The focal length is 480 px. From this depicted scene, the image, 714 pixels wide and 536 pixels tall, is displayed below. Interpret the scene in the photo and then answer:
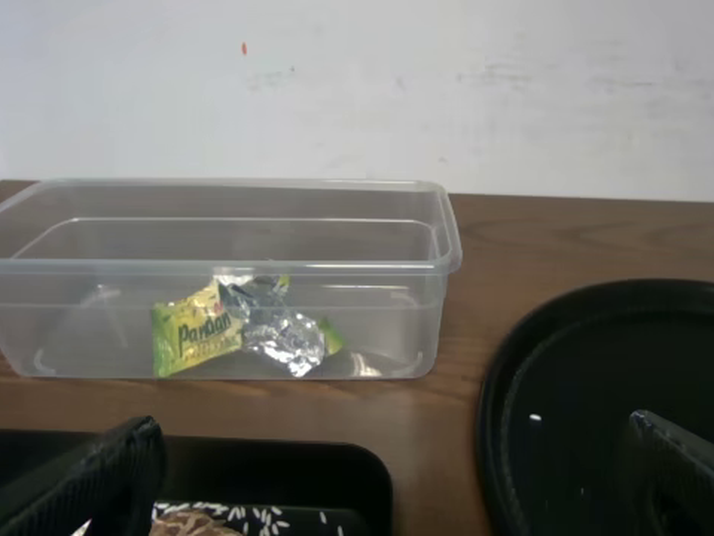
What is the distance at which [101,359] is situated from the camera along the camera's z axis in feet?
1.094

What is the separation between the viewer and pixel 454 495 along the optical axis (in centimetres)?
25.8

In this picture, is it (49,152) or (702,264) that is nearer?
(702,264)

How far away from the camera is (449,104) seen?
1.816 ft

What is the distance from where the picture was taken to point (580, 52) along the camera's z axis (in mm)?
508

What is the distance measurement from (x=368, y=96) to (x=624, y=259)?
0.331 m

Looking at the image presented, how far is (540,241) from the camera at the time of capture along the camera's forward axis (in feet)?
1.619

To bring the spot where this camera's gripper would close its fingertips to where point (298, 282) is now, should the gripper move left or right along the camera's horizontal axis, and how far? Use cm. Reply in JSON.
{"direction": "left", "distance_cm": 4.0}

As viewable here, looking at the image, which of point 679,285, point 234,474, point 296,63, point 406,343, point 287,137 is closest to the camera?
point 234,474

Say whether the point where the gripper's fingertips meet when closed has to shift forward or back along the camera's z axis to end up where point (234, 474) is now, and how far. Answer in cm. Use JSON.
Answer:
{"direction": "forward", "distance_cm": 15.4}

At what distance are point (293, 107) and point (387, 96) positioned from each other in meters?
0.111

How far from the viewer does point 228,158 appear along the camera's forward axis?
61.6cm

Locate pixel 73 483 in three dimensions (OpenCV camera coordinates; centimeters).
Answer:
(-4.1, 3.1, 7.2)

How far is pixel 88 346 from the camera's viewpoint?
0.327 meters

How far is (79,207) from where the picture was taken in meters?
0.400

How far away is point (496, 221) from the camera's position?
21.13 inches

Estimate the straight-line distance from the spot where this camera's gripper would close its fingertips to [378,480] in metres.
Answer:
0.152

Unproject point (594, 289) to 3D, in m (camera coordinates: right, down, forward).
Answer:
(0.193, 0.017, 0.378)

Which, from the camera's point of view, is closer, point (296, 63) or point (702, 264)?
point (702, 264)

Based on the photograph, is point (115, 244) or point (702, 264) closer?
point (115, 244)

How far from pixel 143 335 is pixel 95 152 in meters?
0.414

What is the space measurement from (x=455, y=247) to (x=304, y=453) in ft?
0.469

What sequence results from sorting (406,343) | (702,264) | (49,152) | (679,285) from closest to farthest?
(406,343) < (679,285) < (702,264) < (49,152)

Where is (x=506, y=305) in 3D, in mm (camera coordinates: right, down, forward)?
(127, 32, 400)

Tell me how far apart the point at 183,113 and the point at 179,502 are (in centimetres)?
46.9

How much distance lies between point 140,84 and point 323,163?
228mm

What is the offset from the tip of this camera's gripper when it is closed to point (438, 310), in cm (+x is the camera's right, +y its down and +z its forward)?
(4.5, -0.7, 20.5)
